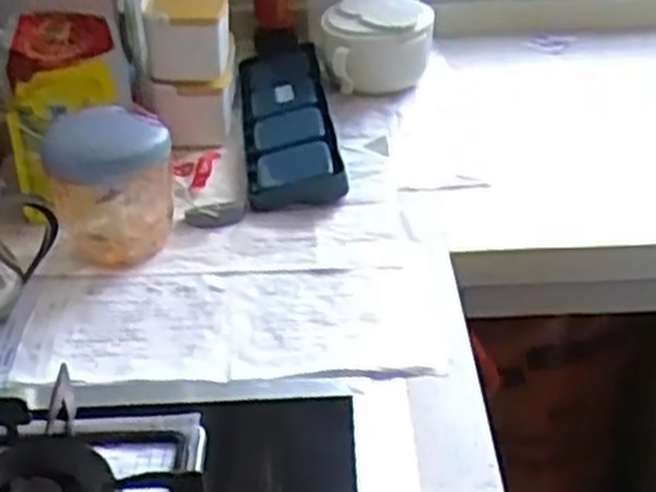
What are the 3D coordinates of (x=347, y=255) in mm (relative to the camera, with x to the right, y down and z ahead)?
(19, 10, 905)

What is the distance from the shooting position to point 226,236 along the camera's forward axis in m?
0.938

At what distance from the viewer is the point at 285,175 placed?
1018 mm

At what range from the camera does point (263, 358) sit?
79.0cm

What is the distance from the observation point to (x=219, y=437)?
0.714m

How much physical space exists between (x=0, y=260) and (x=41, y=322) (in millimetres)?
68

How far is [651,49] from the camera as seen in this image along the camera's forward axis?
1435mm

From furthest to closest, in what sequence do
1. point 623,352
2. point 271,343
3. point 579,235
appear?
point 579,235 > point 623,352 > point 271,343

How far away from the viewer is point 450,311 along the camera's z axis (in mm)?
834

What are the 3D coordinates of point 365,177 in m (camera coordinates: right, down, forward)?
(0.041, -0.076, 1.017)

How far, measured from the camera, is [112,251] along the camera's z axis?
891 mm

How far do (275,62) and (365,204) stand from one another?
13.15 inches

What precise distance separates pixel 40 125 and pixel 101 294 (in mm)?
199

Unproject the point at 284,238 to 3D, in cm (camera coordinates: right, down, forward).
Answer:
(-4.5, -0.7, 93.6)

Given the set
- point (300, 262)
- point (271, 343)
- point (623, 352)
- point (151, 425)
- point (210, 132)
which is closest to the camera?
point (151, 425)

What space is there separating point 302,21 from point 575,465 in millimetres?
758

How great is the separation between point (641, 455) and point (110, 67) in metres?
0.948

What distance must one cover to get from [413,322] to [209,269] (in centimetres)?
21.0

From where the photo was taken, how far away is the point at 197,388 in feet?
2.477

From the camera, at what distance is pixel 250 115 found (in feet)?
3.812

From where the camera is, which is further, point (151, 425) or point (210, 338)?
point (210, 338)

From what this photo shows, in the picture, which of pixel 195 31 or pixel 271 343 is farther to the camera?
pixel 195 31

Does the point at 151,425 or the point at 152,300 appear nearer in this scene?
the point at 151,425
